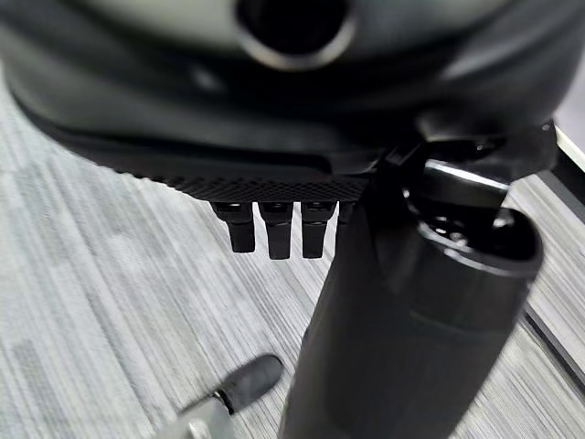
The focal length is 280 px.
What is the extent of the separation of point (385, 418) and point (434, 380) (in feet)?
0.068

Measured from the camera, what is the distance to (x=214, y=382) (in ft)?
1.872

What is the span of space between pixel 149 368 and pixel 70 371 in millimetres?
156

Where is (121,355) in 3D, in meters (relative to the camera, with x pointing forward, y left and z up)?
(0.575, 0.383, -0.259)

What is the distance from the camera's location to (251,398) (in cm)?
54.3

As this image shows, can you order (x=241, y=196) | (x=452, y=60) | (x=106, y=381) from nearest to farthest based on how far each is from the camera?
(x=452, y=60)
(x=241, y=196)
(x=106, y=381)

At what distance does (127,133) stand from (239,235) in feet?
0.325

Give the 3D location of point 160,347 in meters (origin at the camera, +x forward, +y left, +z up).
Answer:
(0.585, 0.307, -0.248)

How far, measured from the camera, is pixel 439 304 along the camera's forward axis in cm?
6.0

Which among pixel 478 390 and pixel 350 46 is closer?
pixel 350 46

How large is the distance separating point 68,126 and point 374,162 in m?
0.069

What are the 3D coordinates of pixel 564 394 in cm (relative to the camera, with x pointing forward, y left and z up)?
(61.4, -58.3, -37.0)

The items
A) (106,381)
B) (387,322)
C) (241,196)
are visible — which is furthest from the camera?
(106,381)

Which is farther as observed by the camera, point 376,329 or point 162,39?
point 376,329

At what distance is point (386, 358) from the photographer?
6.9cm

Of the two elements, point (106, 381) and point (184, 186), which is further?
point (106, 381)

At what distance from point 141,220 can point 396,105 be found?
0.738m

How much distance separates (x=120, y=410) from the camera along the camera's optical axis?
55.0 centimetres

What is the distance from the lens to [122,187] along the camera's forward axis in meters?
0.682

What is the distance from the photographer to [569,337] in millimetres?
641

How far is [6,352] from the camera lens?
1.798ft

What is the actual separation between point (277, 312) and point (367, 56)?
24.46 inches

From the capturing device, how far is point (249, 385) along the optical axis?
0.547 meters
